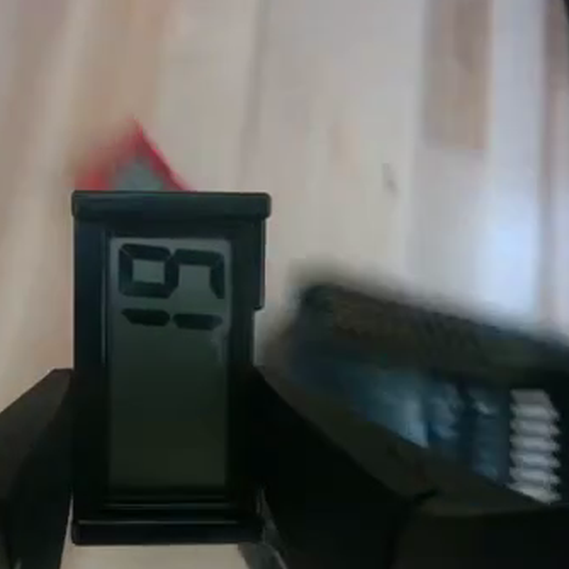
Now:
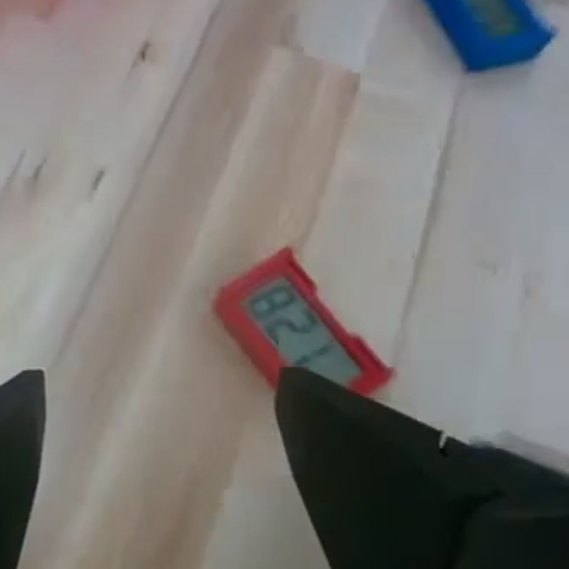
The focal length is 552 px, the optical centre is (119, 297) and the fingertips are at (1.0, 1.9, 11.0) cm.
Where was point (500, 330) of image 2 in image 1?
[313, 177]
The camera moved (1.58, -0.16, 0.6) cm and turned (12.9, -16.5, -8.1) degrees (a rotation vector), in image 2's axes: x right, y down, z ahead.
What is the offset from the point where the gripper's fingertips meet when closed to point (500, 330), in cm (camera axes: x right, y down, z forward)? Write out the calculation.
Same point in image 1: (313, 177)
Lens distortion: too large to triangulate
Estimated depth ≈ 22.0 cm
Right of the camera ≈ 15.4 cm
Down from the camera ≈ 1.3 cm
Offset = (right, down, depth) - fingertips = (15.4, 1.3, 22.0) - (1.0, 1.9, 11.0) = (14.4, -0.6, 11.0) cm
If I closed now, would that point be between the fingertips? no
